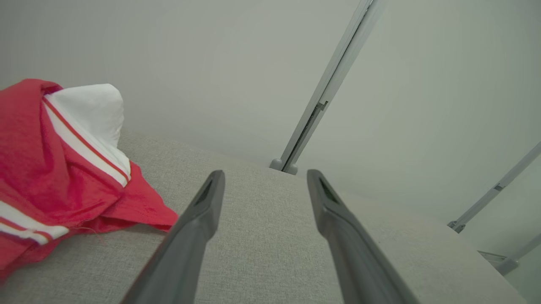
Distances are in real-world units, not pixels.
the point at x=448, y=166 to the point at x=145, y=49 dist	1241 millimeters
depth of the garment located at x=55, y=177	161 millimeters
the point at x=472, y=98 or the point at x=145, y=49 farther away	the point at x=472, y=98
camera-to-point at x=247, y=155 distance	776 millimeters
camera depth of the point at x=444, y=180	940 millimeters
